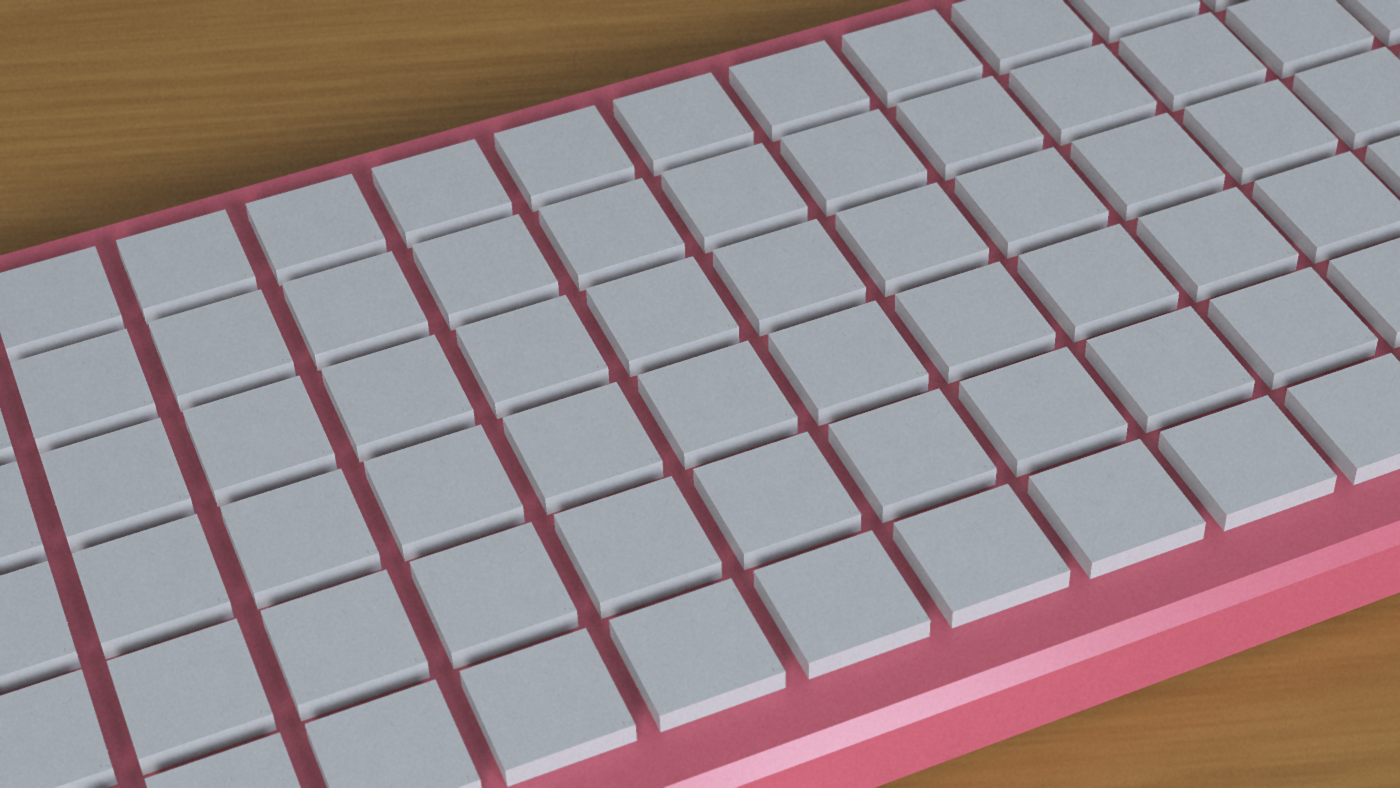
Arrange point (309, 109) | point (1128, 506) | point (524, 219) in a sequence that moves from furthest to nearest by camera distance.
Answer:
1. point (309, 109)
2. point (524, 219)
3. point (1128, 506)

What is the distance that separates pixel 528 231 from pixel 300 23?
0.292ft

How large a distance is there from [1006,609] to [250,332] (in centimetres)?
11.0

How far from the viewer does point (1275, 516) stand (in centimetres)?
30.6

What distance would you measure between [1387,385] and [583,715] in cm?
11.5

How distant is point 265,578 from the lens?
30.0 centimetres

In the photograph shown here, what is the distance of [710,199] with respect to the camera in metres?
0.35

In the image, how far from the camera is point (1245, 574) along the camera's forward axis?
299 millimetres

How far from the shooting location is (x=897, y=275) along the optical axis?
1.103ft

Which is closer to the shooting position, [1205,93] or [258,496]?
[258,496]

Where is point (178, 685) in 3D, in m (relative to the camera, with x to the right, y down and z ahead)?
(-0.062, 0.034, 0.288)

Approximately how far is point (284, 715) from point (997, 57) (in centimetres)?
15.4

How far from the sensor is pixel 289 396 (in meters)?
0.32

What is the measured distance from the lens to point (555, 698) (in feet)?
0.93

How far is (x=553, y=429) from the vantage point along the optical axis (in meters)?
0.32

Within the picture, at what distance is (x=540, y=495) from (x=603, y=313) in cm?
3.3

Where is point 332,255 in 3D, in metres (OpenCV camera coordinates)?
(-0.052, -0.019, 0.343)

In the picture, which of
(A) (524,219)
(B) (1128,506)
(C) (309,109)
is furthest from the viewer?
(C) (309,109)

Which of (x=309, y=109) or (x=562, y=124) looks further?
(x=309, y=109)

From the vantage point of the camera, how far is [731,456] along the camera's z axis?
1.024ft

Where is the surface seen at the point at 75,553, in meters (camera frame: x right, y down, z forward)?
(-0.078, 0.020, 0.304)
